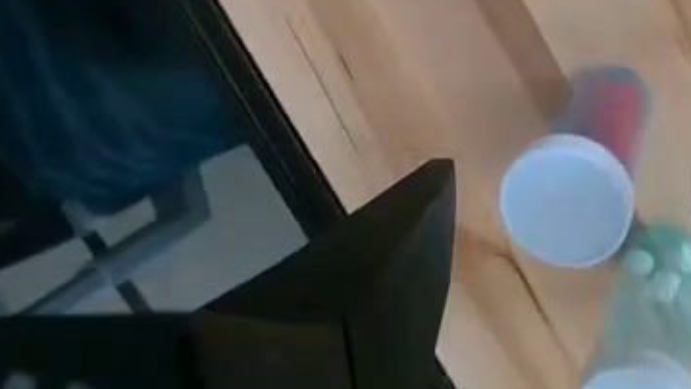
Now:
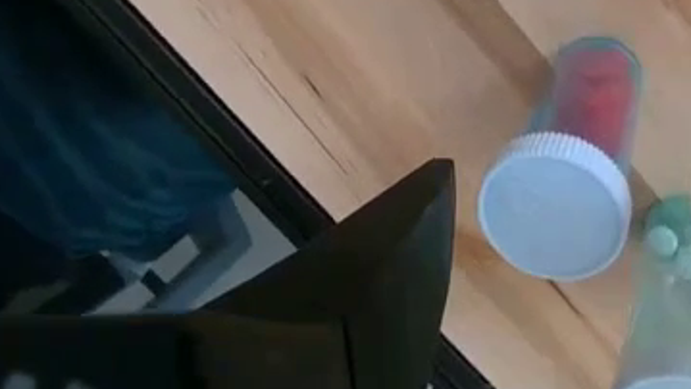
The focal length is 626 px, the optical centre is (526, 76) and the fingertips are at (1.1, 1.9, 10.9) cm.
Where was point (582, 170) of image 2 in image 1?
[599, 169]
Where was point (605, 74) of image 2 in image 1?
[618, 99]
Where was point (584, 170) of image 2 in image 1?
[601, 169]
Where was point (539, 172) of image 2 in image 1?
[562, 165]
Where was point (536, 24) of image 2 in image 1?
[562, 45]
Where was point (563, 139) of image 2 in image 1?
[584, 142]
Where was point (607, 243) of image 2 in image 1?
[611, 235]
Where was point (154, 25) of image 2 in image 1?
out of view
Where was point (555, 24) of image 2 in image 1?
[580, 48]
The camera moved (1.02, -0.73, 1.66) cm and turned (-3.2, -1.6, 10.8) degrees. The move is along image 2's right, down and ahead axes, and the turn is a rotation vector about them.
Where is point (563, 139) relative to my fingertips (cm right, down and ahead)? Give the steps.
Match in image 1: (584, 142)
Lens distortion: small
Without the rotation = (584, 142) rotated by (3.2, 1.6, -10.8) degrees = (609, 94)
Parallax in x = 609 - 563 = 46 px
Pixels from centre = 609 - 526 = 83 px
Depth = (focal length * move right - pixels from centre * move ahead) / parallax = (626 * 1.02 - 83 * 1.66) / 46 = (638.52 - 137.78) / 46 = 500.74 / 46 = 10.9 cm
Right of the camera = (x - centre x) * depth / focal length = (563 - 526) * 10.9 / 626 = 0.6 cm
Down from the camera = (y - centre y) * depth / focal length = (139 - 76) * 10.9 / 626 = 1.1 cm
Offset = (right, down, depth) - fingertips = (0.6, 1.1, 10.9) - (1.1, 1.9, 10.9) = (-0.5, -0.8, 0.0) cm
Would the fingertips close on that exact spot? yes
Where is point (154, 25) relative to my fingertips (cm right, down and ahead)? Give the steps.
Match in image 1: out of view, so can't triangulate
Depth ≈ 19.1 cm
Right of the camera ≈ -11.5 cm
Down from the camera ≈ -1.5 cm
Offset = (right, down, depth) - fingertips = (-11.5, -1.5, 19.1) - (1.1, 1.9, 10.9) = (-12.6, -3.4, 8.2) cm
Would the fingertips close on that exact spot? no
